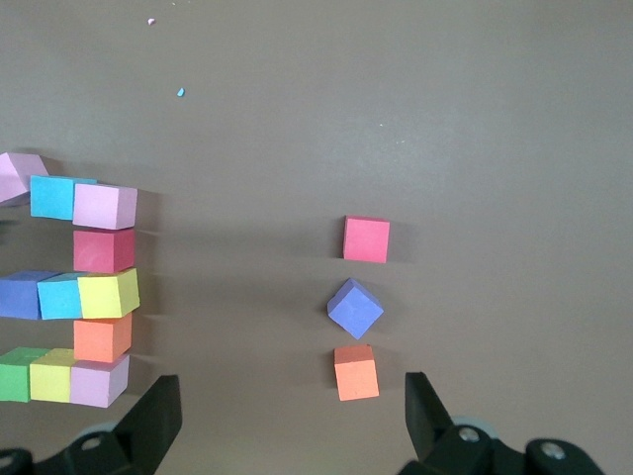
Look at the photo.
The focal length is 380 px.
Query: What distance separates the point at (479, 328) from the camera (centimeters)?
Result: 61.5
Query: Checking: how far is the point at (290, 133) from my camera right now (centimeters)?
Result: 57.8
Query: Calculate the distance from the point at (190, 284) to the point at (176, 121). Answer in centimeters.
Result: 25.5
